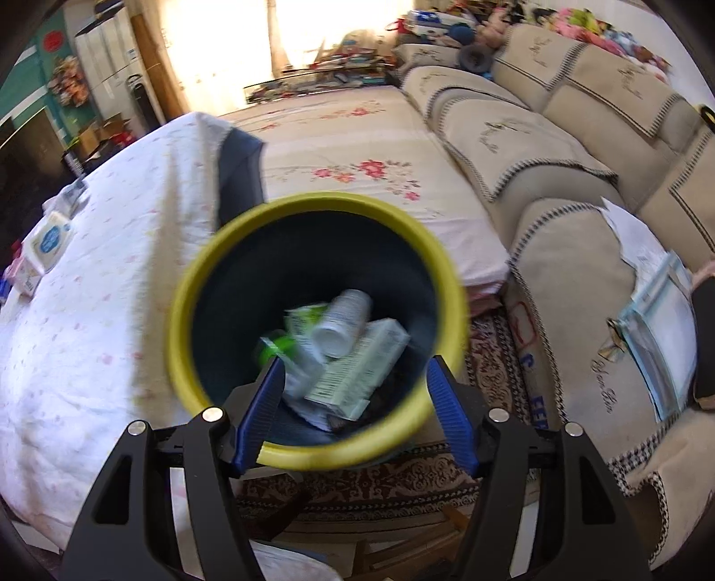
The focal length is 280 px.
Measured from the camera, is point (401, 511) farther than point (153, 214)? yes
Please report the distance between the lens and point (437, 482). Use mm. about 630 millimeters
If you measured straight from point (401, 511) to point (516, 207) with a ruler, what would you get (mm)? about 931 millimeters
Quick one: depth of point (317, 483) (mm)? about 652 millimeters
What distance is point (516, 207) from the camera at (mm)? about 665 millimeters
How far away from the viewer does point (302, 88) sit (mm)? about 1831 millimeters
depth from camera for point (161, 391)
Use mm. about 153 millimeters
